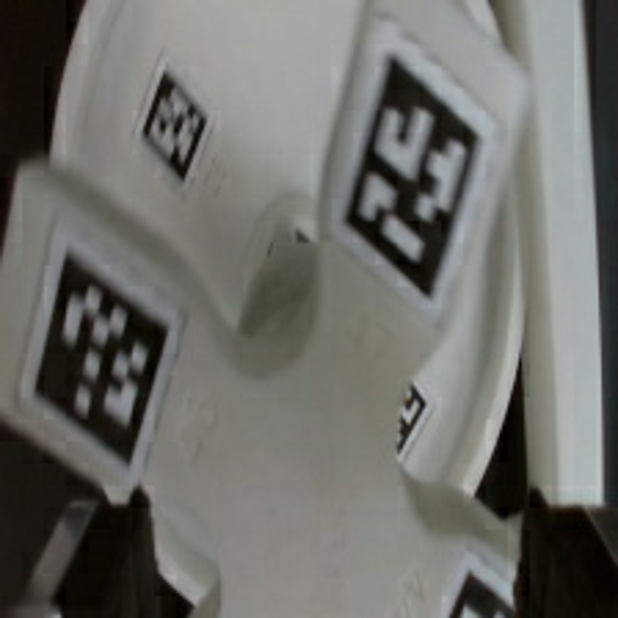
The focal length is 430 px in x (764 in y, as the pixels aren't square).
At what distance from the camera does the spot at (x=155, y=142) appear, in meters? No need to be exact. 0.19
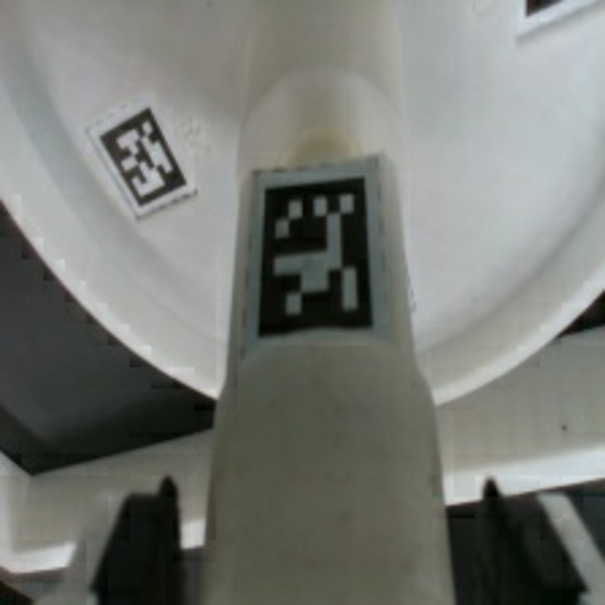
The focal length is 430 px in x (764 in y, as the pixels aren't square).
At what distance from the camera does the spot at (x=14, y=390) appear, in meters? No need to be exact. 0.23
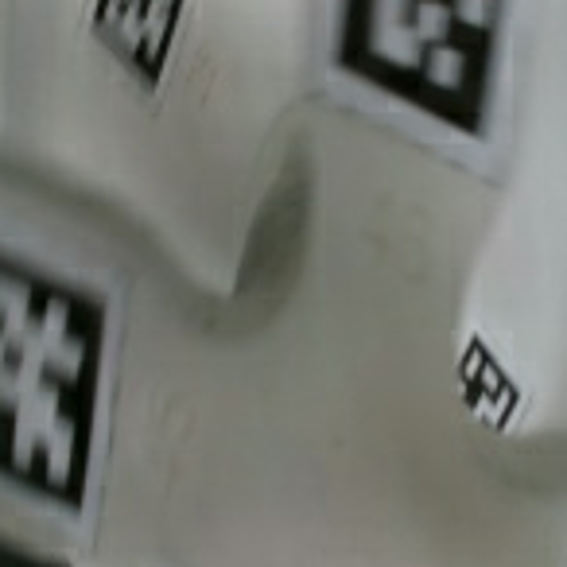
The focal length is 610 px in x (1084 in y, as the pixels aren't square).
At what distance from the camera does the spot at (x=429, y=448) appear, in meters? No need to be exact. 0.09
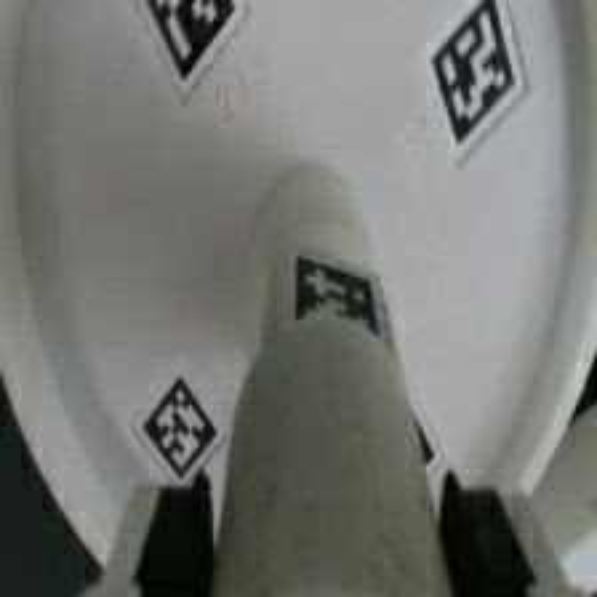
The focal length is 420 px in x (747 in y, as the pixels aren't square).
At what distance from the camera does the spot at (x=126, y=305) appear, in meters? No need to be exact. 0.15
